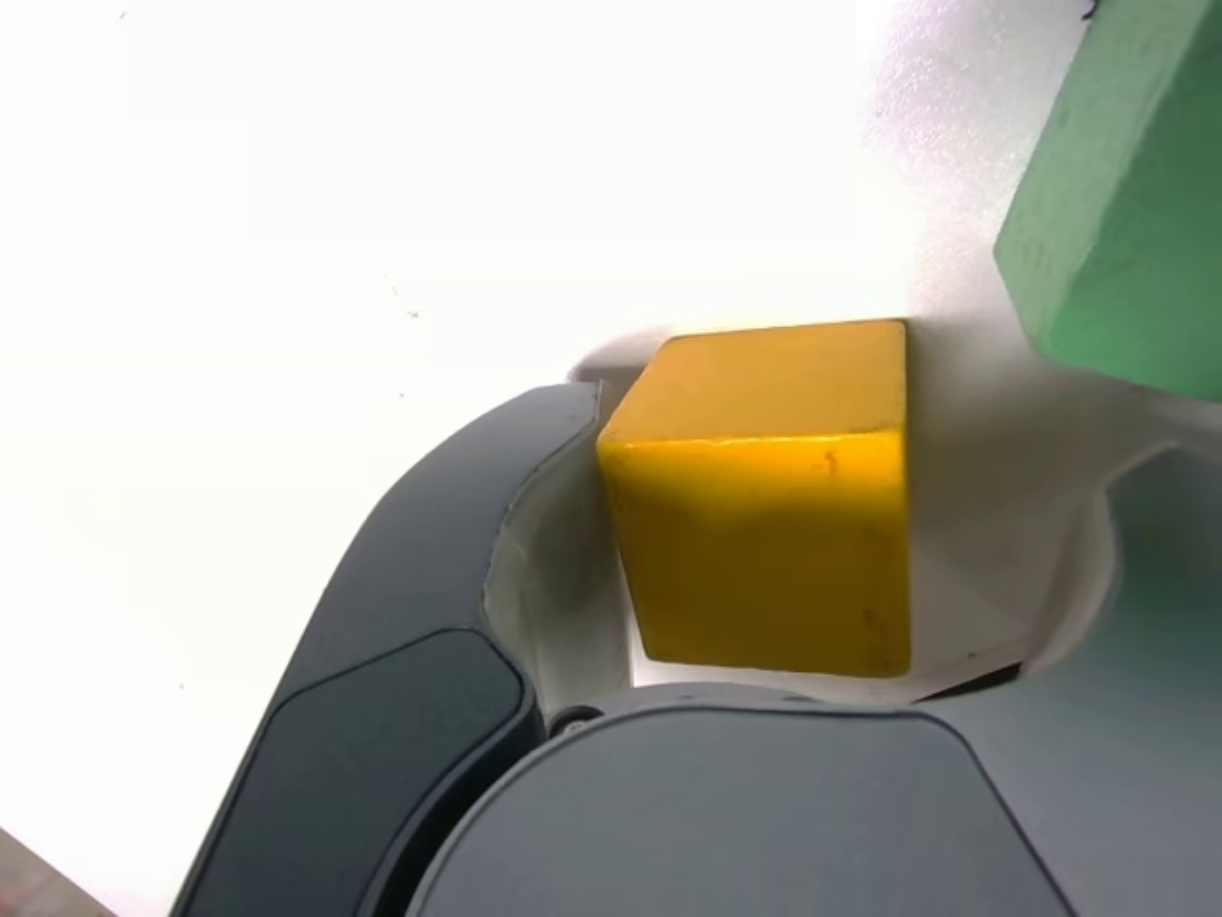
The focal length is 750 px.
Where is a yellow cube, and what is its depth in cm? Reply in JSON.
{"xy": [753, 447], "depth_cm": 9.5}
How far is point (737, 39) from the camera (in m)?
0.107
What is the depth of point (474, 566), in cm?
8.2
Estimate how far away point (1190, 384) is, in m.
0.076
